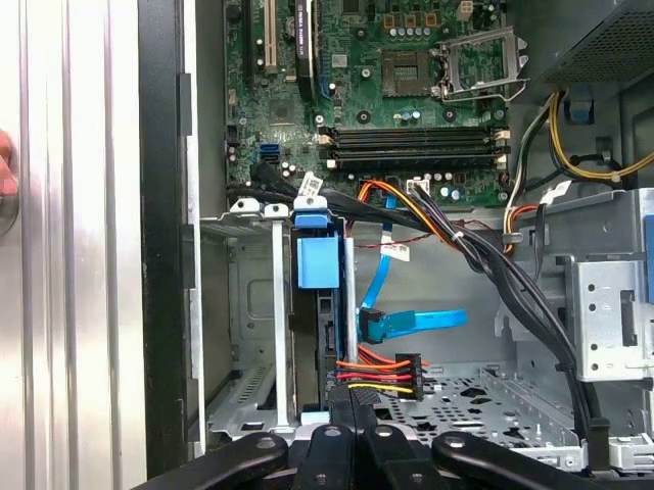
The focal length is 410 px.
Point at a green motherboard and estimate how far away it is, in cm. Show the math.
Position in the image: (375, 68)
Endpoints: (227, 103), (504, 103)
Span in pixels = 504 - 227 = 277 px
Physical span ≈ 24.1 cm
Depth = focal length * physical span / span in pixels = 410 * 24.1 / 277 = 35.7 cm
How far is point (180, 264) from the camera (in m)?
0.20
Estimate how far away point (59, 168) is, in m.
0.37
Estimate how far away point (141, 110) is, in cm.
19.6
